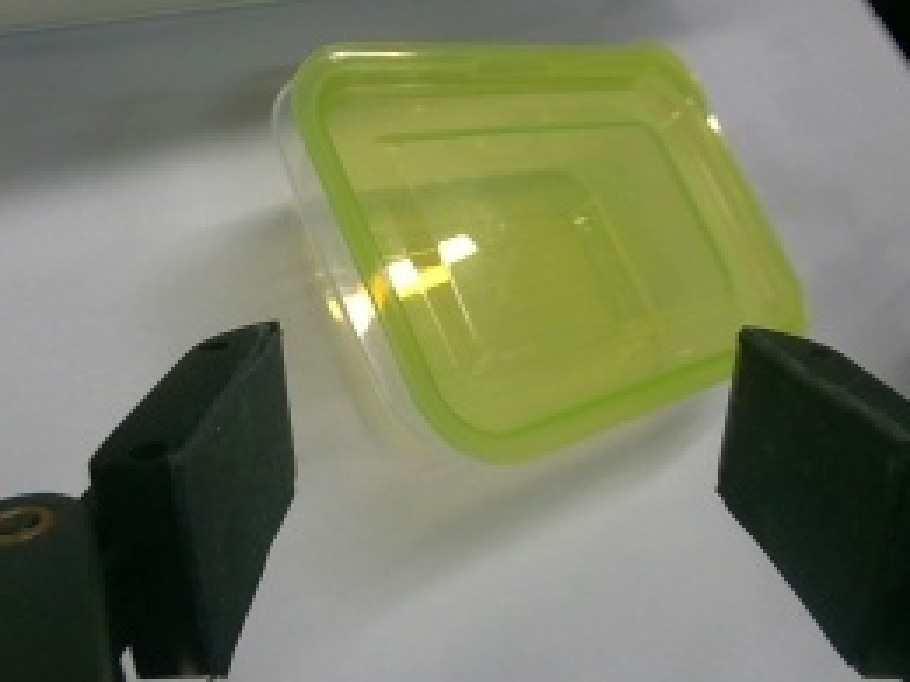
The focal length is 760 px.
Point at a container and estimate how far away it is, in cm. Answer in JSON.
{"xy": [544, 246], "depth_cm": 26.3}
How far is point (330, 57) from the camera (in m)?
0.180
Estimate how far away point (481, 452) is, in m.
0.168
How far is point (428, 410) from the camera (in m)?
0.165
